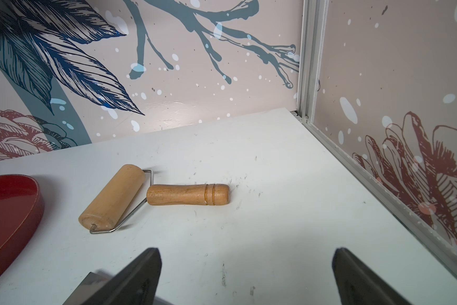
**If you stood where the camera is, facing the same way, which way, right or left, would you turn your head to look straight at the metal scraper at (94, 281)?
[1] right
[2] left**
2

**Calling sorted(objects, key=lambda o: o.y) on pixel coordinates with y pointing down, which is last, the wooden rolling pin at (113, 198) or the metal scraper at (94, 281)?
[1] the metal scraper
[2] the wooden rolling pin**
1

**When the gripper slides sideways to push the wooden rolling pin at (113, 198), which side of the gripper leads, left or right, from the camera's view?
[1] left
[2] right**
1

